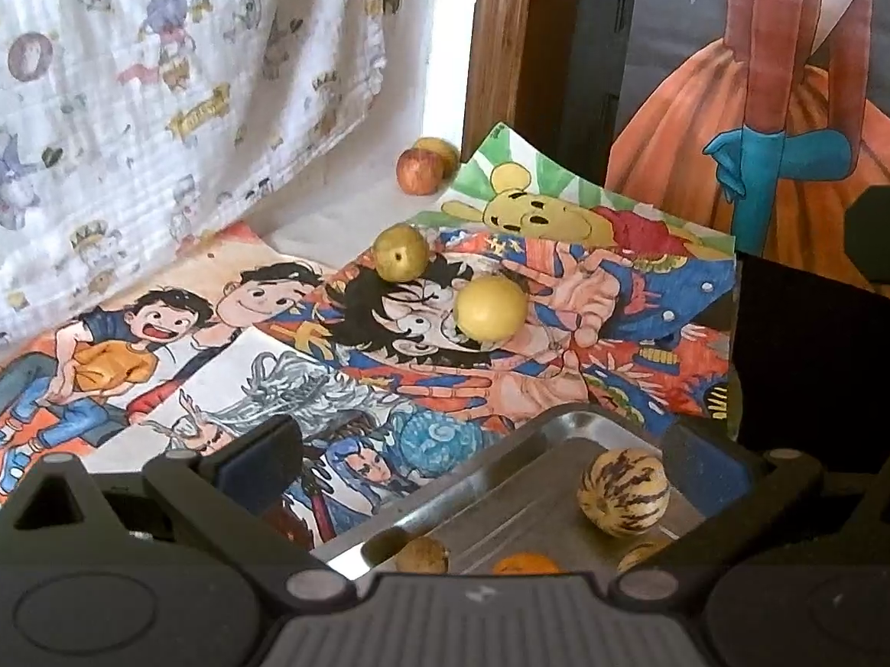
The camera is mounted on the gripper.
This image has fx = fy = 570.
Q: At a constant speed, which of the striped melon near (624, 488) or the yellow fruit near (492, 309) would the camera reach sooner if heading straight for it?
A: the striped melon
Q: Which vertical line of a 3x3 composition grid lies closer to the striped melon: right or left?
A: right
